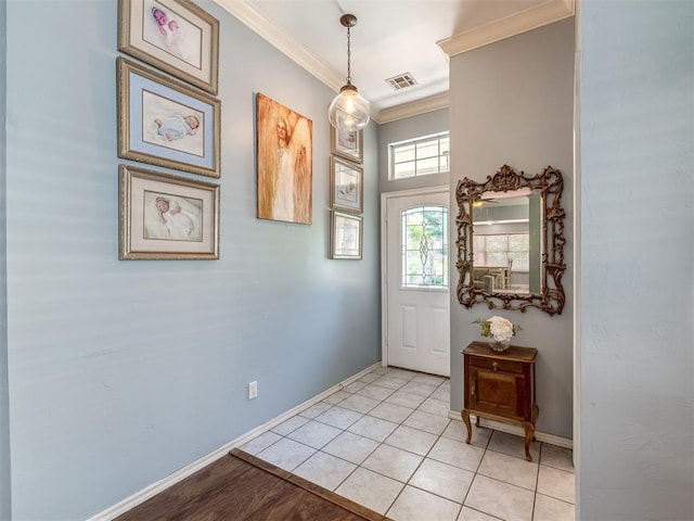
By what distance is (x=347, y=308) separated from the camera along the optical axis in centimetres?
353

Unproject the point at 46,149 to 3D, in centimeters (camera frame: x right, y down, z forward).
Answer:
(-131, -48, 147)

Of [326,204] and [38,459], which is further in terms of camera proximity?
[326,204]

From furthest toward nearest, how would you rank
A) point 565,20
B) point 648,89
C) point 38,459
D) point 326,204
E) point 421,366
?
point 421,366
point 326,204
point 565,20
point 38,459
point 648,89

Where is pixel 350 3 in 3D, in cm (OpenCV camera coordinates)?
(3, -177, 234)

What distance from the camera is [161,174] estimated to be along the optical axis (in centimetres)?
186

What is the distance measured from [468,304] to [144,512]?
2412 mm

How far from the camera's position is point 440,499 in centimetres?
183

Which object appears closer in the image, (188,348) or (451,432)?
(188,348)

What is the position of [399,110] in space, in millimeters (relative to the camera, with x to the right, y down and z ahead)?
(603, -1721, 3883)

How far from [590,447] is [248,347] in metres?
2.08

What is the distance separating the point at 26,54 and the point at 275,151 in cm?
143

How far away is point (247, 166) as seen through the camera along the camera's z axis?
2.42 meters

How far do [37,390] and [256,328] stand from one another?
1.24 m

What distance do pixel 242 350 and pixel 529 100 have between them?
2.74 metres

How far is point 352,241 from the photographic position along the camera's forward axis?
358 centimetres

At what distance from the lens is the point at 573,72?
2303 millimetres

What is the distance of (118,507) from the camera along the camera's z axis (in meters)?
1.71

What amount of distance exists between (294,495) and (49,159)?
205cm

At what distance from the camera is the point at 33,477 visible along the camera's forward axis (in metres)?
1.44

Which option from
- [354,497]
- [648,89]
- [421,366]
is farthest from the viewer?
[421,366]

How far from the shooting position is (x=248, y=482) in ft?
6.47

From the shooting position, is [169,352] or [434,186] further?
[434,186]
